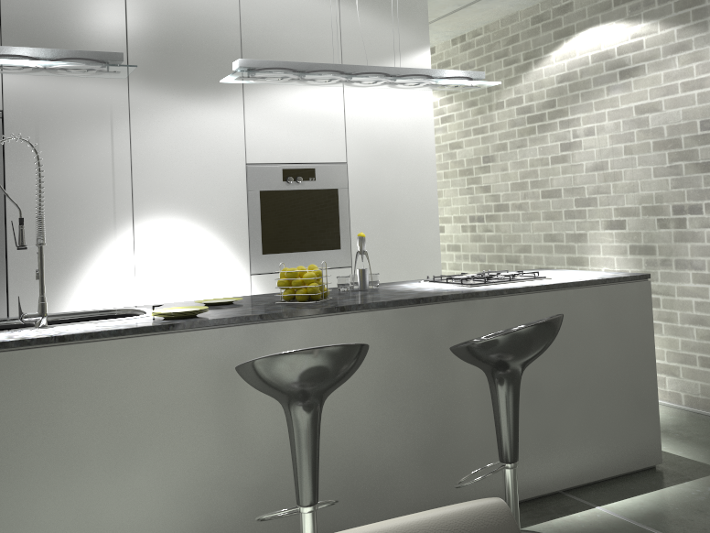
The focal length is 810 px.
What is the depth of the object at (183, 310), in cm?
320.1
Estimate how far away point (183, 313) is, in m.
3.192
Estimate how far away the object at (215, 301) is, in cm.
368.5
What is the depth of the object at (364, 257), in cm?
404.1
